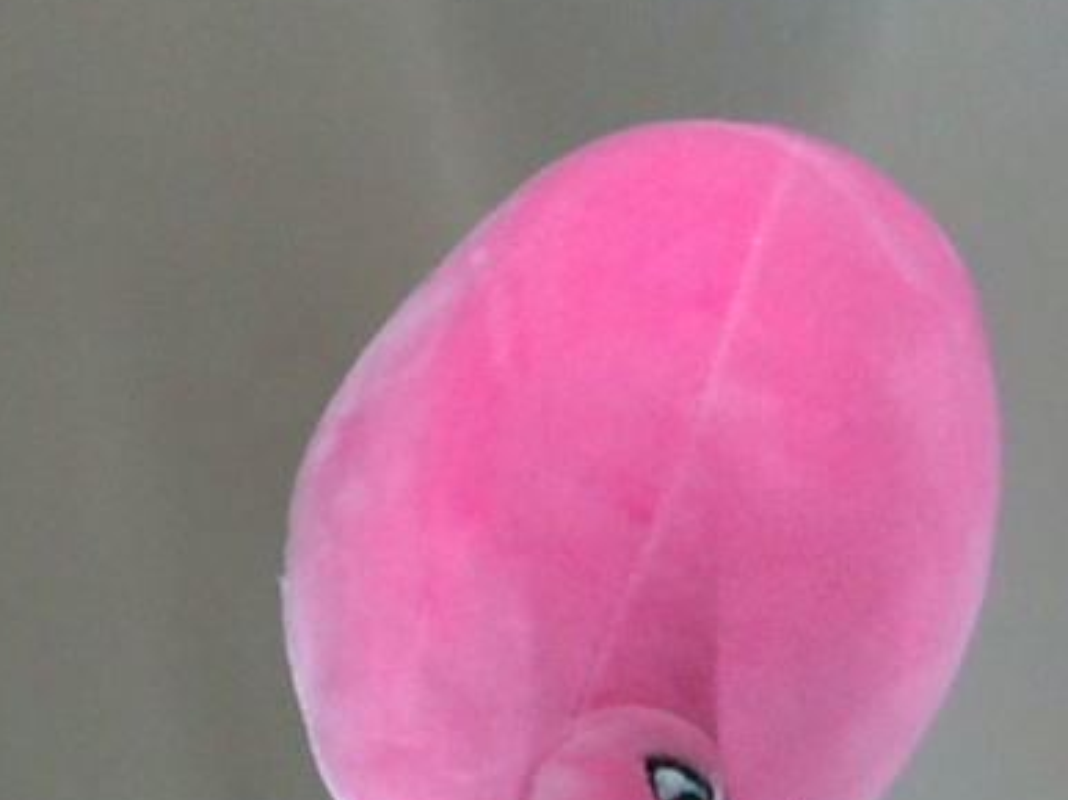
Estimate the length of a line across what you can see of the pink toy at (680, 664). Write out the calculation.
Actual span ≈ 12.4 cm
Opposite edges: (322, 425), (880, 797)
Span in the image = sqrt((880 - 322)^2 + (797 - 425)^2) = 671 px
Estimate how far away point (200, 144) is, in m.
0.428
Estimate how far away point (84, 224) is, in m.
0.447
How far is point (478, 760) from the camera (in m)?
0.165
